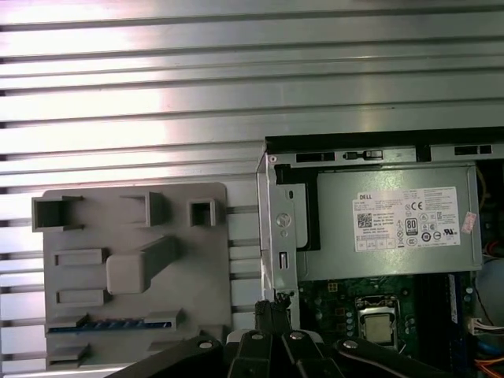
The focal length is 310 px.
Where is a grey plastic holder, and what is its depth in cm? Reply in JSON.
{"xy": [209, 276], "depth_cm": 36.9}
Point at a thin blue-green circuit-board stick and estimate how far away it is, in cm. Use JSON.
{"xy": [111, 323], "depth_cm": 35.5}
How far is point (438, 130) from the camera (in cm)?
21.4
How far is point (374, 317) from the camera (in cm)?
35.6
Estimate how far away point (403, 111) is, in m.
0.388
